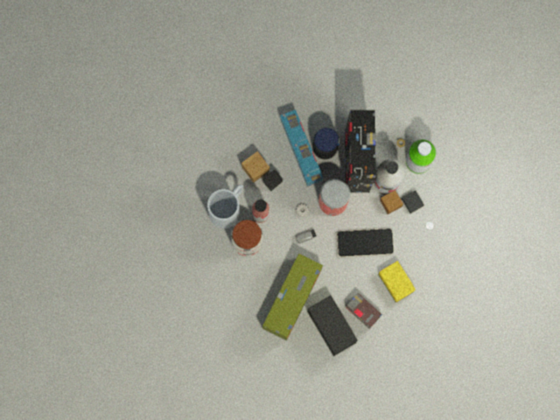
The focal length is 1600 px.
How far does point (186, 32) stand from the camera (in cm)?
411.6

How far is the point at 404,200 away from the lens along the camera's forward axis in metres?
4.020

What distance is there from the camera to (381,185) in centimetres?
397.3

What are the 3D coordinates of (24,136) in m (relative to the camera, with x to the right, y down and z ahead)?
(-0.651, -0.186, 4.055)

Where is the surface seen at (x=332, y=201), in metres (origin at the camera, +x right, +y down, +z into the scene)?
(0.130, -0.020, 3.927)

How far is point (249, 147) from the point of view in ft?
13.325

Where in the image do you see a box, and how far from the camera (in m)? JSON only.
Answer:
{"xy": [301, 148], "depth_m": 4.018}

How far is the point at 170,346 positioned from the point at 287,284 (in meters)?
0.332

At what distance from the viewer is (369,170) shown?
383.9cm

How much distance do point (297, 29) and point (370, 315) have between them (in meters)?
0.772

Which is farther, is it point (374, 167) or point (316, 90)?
point (316, 90)

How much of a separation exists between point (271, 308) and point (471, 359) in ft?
1.694

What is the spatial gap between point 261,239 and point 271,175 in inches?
6.97

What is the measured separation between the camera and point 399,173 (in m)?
3.914

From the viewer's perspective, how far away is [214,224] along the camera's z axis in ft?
13.141

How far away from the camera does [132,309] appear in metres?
3.976
